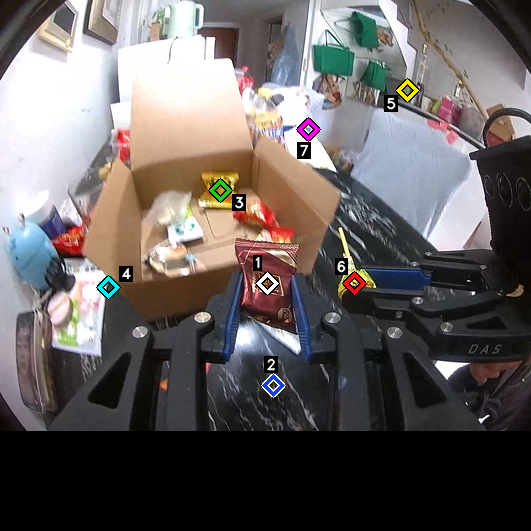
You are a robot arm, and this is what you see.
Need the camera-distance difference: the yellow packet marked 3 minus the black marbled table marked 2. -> approximately 203 mm
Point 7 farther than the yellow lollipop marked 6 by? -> approximately 530 mm
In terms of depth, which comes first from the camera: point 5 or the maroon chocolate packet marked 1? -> the maroon chocolate packet marked 1
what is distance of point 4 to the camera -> approximately 221 mm
